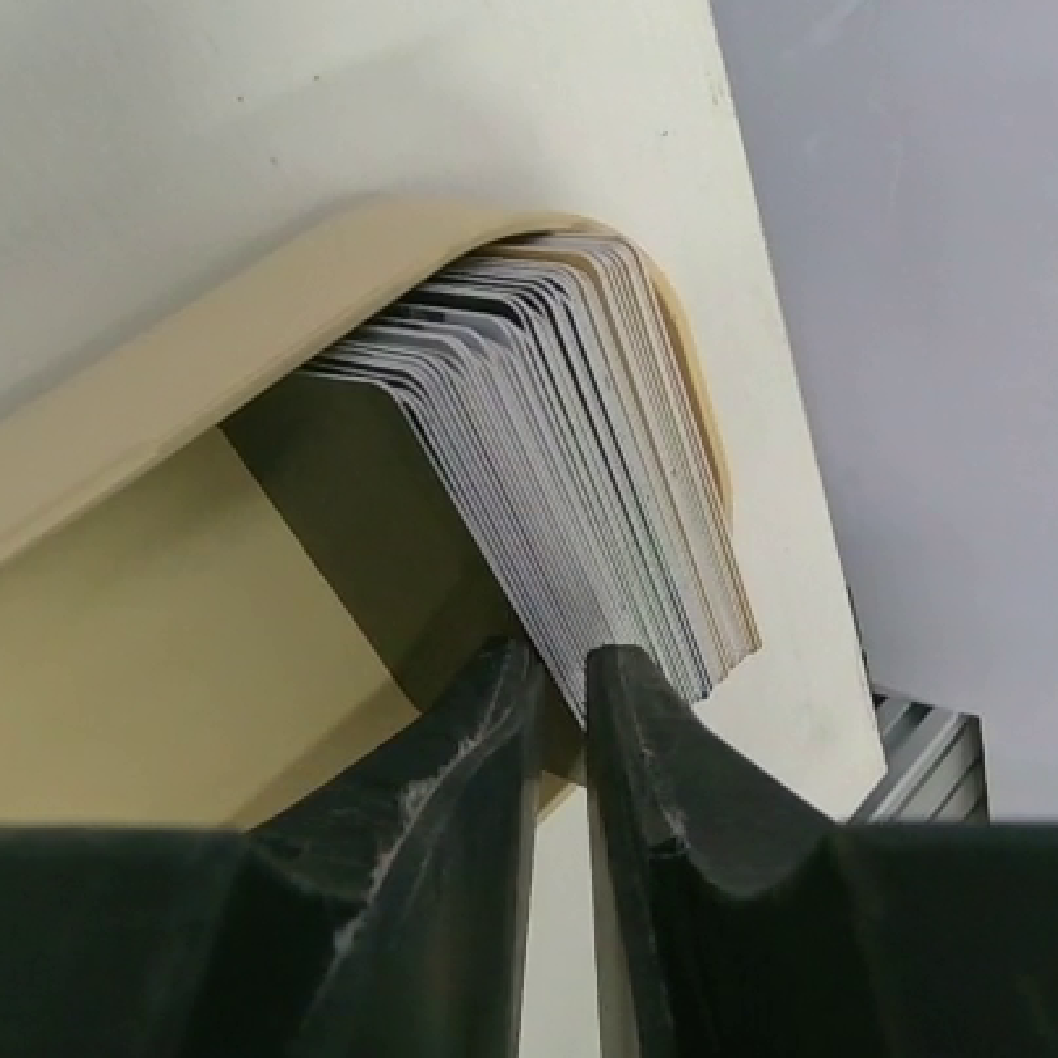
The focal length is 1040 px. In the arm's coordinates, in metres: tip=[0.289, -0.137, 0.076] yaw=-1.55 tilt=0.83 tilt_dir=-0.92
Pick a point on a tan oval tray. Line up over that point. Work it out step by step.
Tan oval tray: at (64, 470)
Where the gripper would land: (469, 598)
Error right in the image ≈ -0.052 m
Error up in the image ≈ 0.031 m
Image right, in the arm's axes = (cos(yaw), sin(yaw)) = (cos(-1.55), sin(-1.55)) = (0.021, -1.000)
Image up, in the arm's axes = (-sin(yaw), cos(yaw)) = (1.000, 0.021)
Move = error right × image right + error up × image up = -0.052 × (0.021, -1.000) + 0.031 × (1.000, 0.021) = (0.030, 0.053) m
Goal = tip + move = (0.289, -0.137) + (0.030, 0.053) = (0.319, -0.084) m
Distance to move = √(0.030² + 0.053²) = 0.061 m
Lined up already (within 0.02 m)? 0.061 ≥ 0.02, so no
